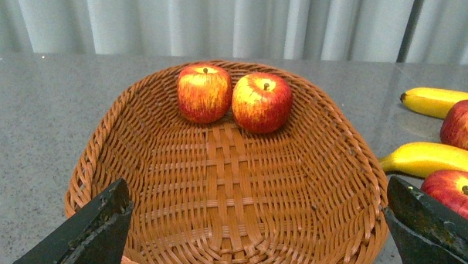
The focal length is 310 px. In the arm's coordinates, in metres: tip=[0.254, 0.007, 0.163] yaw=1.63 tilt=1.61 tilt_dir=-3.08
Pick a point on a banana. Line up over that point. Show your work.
Banana: at (433, 102)
Going straight down, the gripper lands: below the image
Offset right in the image ≈ 0.291 m
Offset up in the image ≈ 0.315 m
Image right, in the arm's axes = (cos(yaw), sin(yaw)) = (cos(1.63), sin(1.63)) = (-0.059, 0.998)
Image up, in the arm's axes = (-sin(yaw), cos(yaw)) = (-0.998, -0.059)
Move = offset right × image right + offset up × image up = 0.291 × (-0.059, 0.998) + 0.315 × (-0.998, -0.059) = (-0.332, 0.272) m
Target = tip + move = (0.254, 0.007) + (-0.332, 0.272) = (-0.078, 0.279) m
Length of the move = √((-0.332)² + 0.272²) = 0.429 m
Lined up to begin with (within 0.02 m)? 0.429 ≥ 0.02, so no
